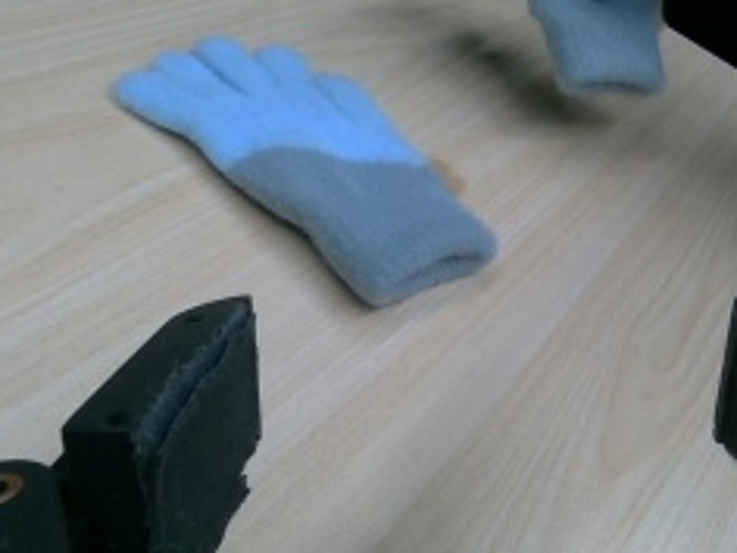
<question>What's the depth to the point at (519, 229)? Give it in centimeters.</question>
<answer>About 24.7 cm from the camera.</answer>
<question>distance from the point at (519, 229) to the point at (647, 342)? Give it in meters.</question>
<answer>Close to 0.061 m.</answer>
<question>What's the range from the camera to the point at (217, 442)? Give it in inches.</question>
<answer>The depth is 3.4 in.</answer>
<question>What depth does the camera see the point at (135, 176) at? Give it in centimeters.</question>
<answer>Estimated at 21.5 cm.</answer>
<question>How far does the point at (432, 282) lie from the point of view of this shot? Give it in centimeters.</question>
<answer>21.1 cm or so.</answer>
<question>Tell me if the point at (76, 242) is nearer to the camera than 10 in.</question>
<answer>yep</answer>
